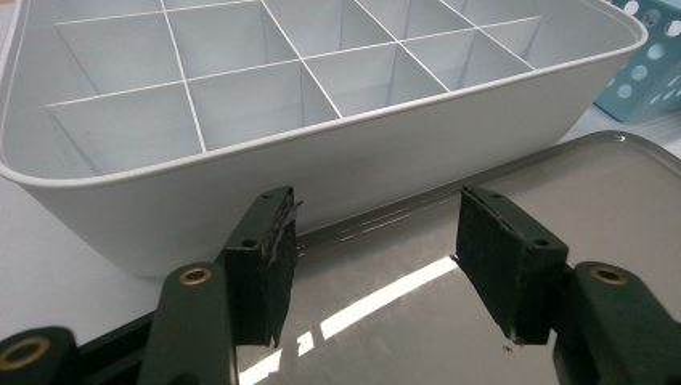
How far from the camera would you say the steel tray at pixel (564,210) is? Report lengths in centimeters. Around 20.4cm.
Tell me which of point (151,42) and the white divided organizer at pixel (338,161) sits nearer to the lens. That's the white divided organizer at pixel (338,161).
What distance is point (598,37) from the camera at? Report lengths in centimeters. 21.5cm.
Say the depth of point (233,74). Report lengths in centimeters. Maybe 17.8cm.
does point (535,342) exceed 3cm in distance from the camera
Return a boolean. True
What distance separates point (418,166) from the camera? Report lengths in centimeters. Around 17.5cm.
